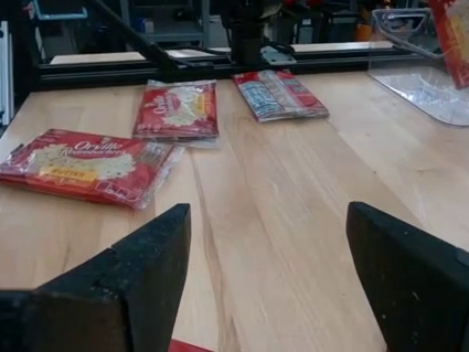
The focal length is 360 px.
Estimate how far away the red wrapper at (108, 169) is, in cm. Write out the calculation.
Actual span ≈ 16.5 cm
Opposite edges: (11, 154), (164, 178)
Apparent span = √((164 - 11)² + (178 - 154)²) = 155 px
Depth = focal length × actual span / apparent span = 360 × 16.5 / 155 = 38.3 cm
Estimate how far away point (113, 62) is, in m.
0.60
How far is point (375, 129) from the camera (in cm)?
46.3
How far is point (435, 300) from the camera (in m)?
0.07
